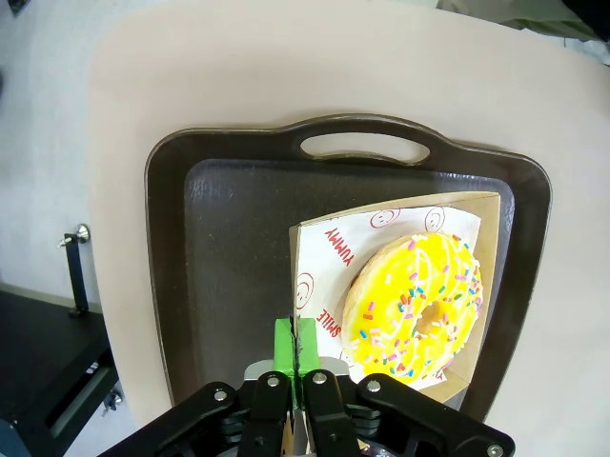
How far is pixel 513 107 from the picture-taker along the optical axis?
0.721 ft

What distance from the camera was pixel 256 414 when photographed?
8.5 centimetres

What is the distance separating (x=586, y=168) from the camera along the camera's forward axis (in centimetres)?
22.8

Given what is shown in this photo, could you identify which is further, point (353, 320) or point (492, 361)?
point (492, 361)

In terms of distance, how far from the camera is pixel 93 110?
22.7 centimetres

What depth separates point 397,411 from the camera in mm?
85

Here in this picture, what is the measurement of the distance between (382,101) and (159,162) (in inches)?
6.17

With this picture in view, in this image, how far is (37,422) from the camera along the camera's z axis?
64.0 centimetres

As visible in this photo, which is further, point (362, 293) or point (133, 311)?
point (133, 311)

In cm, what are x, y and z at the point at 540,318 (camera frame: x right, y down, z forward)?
(22.2, 8.1, 26.4)

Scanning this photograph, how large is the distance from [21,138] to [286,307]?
1.468 metres

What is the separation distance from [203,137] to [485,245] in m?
0.190

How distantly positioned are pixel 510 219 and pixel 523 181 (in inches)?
1.33

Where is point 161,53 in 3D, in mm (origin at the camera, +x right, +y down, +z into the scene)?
(-105, -133, 216)

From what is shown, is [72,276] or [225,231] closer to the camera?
[225,231]

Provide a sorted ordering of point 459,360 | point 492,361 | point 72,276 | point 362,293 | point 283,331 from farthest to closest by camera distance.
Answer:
point 72,276
point 492,361
point 459,360
point 362,293
point 283,331

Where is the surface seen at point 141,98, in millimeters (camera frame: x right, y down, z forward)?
(-121, -100, 225)

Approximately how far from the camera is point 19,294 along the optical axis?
1224 mm

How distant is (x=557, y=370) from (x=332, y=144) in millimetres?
336

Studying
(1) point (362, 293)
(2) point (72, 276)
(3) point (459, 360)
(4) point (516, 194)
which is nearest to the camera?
(1) point (362, 293)

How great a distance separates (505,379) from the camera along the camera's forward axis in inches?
11.10

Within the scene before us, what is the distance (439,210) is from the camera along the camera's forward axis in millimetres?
170

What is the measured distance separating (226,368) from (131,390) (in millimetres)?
118
